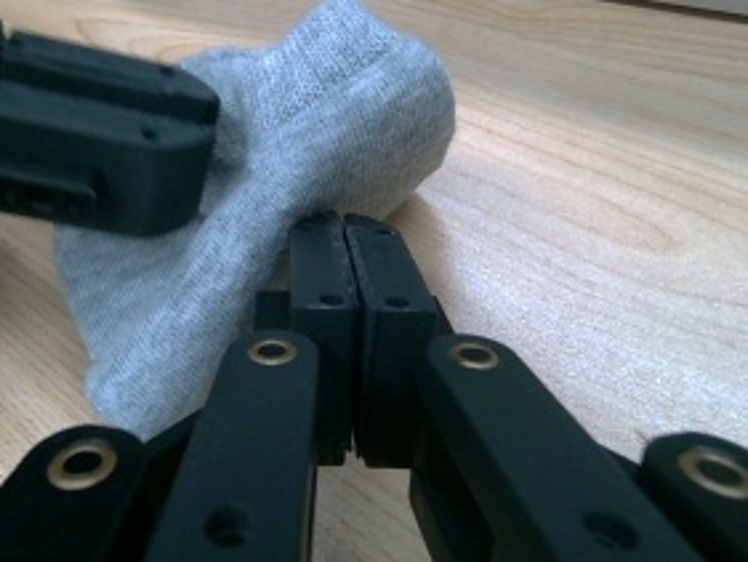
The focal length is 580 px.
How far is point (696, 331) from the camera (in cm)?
10.6
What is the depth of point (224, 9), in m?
0.20
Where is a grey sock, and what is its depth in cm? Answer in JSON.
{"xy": [336, 99], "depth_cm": 8.5}
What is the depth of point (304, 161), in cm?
8.6
